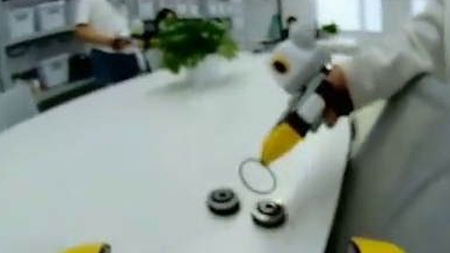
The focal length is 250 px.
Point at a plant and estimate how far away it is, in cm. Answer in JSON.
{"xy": [193, 43], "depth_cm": 89.0}
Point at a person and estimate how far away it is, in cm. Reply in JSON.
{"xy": [104, 20], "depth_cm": 137.5}
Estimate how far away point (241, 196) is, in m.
0.342
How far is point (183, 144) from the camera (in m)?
0.515
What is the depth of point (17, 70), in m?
1.821
